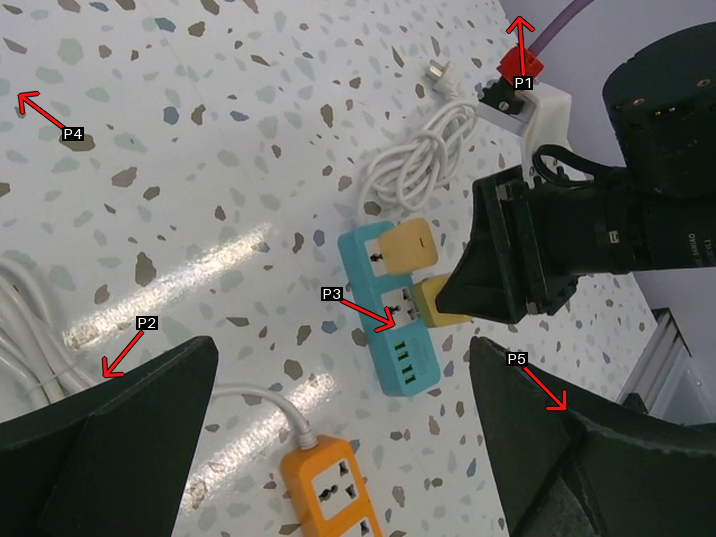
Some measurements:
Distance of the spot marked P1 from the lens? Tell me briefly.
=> 65.4 centimetres or so.
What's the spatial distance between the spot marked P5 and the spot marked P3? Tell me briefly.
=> Somewhere around 30.6 centimetres.
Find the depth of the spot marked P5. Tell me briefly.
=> 8.4 centimetres from the camera.
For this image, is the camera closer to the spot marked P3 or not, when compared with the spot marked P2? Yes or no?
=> no
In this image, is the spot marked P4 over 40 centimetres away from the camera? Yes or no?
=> no
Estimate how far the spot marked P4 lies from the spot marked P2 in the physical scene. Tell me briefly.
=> ~19.9 centimetres
